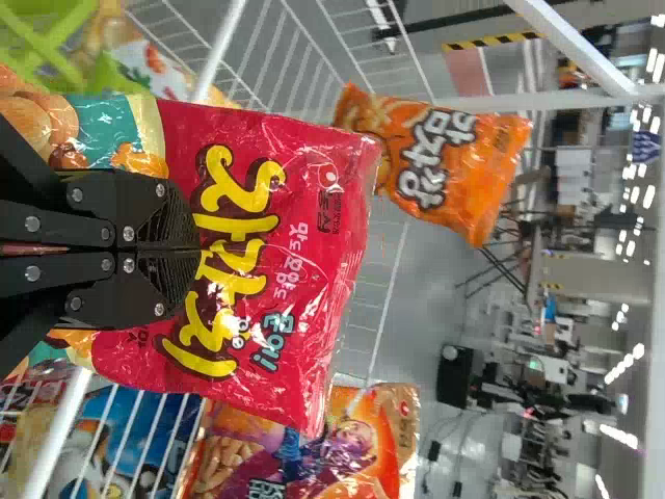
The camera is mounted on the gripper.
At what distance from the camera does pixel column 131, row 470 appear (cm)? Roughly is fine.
43 cm
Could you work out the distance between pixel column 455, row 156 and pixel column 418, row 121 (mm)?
57 mm
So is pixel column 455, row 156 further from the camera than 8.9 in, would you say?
yes
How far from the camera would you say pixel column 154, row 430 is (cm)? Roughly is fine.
44 cm
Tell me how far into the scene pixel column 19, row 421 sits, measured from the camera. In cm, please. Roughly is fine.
48 cm
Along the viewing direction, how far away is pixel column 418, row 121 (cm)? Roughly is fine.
44 cm
